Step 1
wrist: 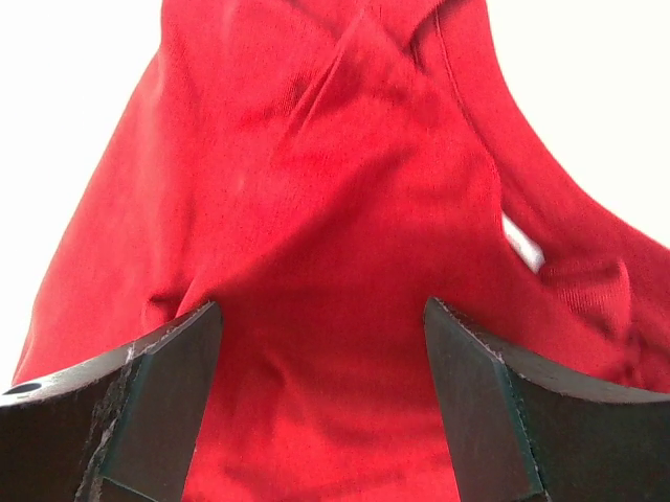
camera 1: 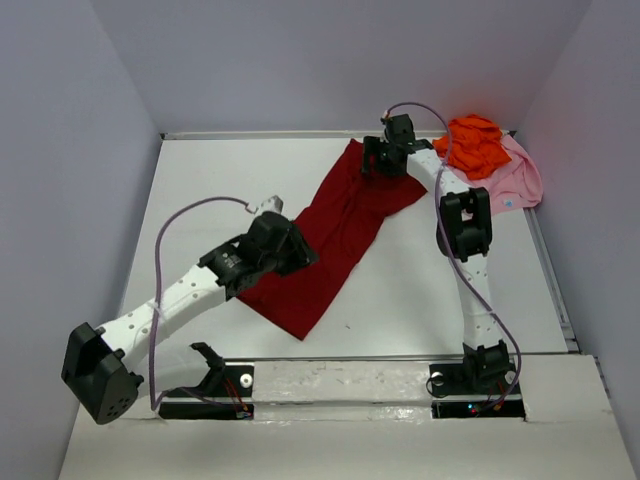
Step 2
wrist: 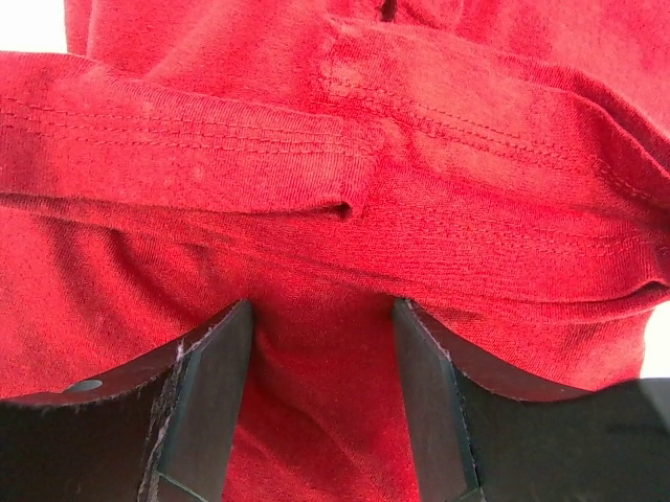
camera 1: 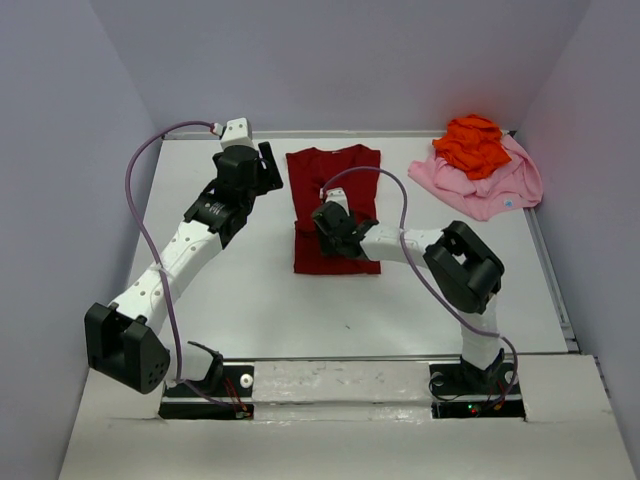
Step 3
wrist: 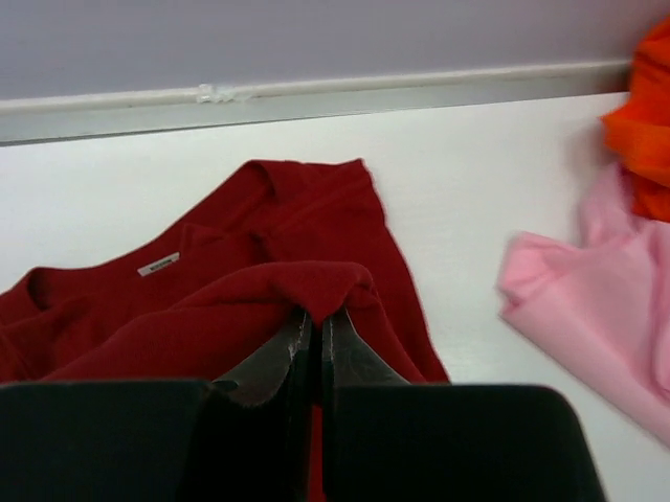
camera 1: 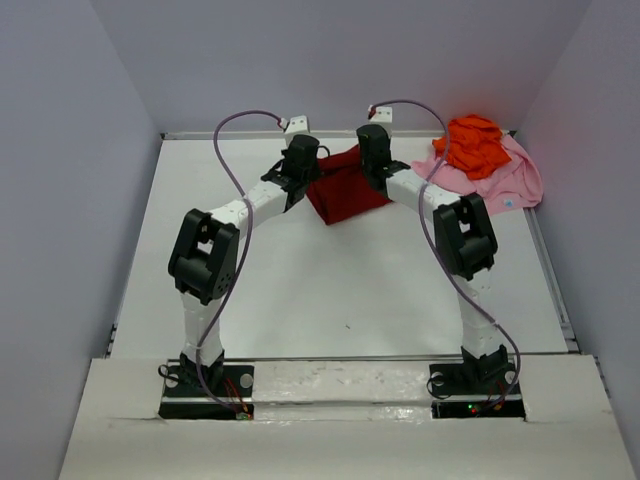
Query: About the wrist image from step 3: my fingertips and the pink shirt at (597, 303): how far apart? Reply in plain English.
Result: The separation between the fingertips and the pink shirt at (597, 303) measures 18.6 centimetres.
